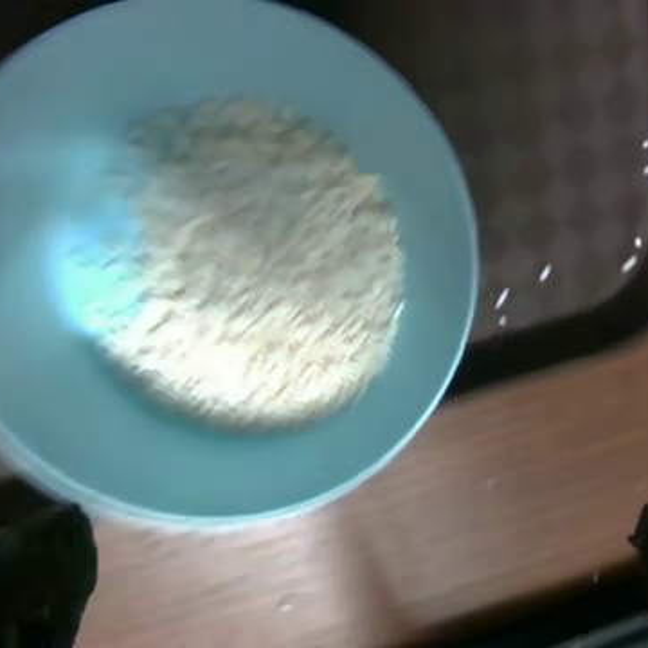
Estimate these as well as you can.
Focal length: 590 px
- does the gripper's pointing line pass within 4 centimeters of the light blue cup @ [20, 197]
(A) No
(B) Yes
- (A)
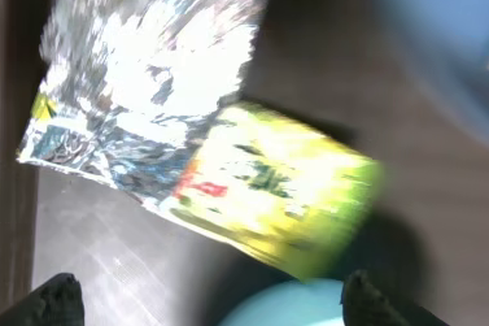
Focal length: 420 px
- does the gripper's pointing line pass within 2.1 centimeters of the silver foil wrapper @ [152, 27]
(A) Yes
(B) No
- (B)
